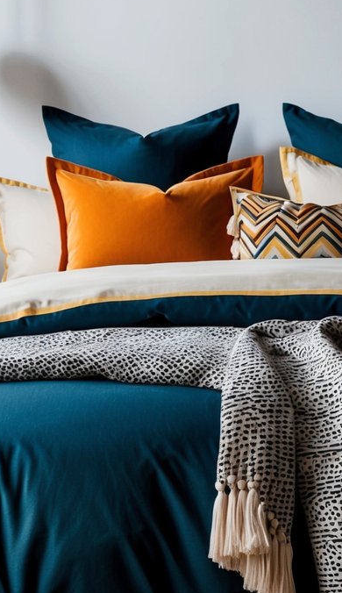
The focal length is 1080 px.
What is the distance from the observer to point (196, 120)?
3457 mm

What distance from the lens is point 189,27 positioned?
352 centimetres

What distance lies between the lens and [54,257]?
3.22m

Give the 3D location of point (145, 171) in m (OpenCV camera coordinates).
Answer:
(-0.08, -0.39, 3.31)

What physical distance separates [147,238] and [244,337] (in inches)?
37.2

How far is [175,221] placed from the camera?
3067 millimetres

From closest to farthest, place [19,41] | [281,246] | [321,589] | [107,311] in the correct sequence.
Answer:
[321,589]
[107,311]
[281,246]
[19,41]

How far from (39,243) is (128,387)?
129cm

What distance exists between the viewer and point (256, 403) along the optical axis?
1.89 meters

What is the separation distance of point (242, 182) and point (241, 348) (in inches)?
48.9

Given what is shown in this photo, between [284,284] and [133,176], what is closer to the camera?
[284,284]

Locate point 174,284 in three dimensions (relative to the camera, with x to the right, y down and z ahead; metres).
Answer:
(0.01, -0.03, 2.40)

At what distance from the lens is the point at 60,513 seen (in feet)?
6.19

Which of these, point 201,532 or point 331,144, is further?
point 331,144

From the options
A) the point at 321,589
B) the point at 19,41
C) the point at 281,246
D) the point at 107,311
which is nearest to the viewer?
the point at 321,589

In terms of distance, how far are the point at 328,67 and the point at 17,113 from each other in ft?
3.43

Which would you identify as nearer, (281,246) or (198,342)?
(198,342)

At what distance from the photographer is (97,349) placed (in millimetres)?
2099

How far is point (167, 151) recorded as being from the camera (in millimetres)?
3333

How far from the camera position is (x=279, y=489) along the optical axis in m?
1.86

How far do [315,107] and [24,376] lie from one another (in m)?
1.85

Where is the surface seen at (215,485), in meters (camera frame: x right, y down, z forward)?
(0.07, 0.32, 1.89)

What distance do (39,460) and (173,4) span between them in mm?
2043
